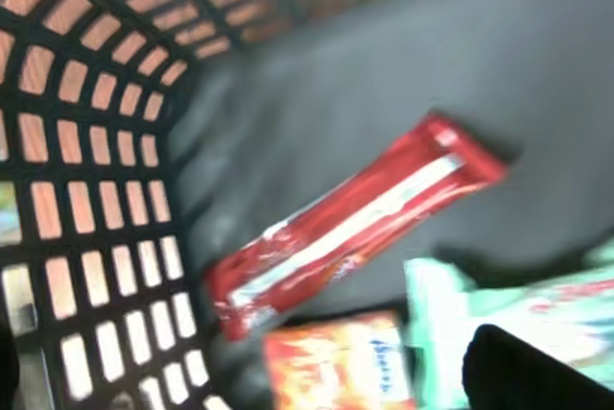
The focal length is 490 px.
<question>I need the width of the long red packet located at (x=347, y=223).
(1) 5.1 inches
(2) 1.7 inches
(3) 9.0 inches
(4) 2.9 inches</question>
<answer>(2) 1.7 inches</answer>
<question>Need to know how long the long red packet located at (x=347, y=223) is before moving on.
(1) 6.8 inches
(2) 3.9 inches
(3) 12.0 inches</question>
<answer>(1) 6.8 inches</answer>
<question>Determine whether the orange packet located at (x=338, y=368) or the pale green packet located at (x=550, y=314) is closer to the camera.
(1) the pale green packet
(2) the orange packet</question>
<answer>(1) the pale green packet</answer>
